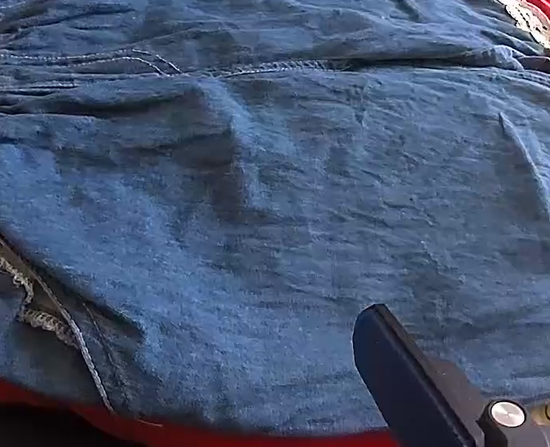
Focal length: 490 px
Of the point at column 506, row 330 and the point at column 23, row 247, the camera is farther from the point at column 506, row 330.
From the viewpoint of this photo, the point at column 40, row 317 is 15.0 cm away.
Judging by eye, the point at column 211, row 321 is 17.1 cm from the camera.
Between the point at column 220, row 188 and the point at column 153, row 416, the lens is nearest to the point at column 153, row 416.
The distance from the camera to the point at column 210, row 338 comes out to 16.7 cm.
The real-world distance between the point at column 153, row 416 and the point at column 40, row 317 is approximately 5.1 cm.
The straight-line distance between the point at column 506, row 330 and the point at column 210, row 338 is 13.2 cm.
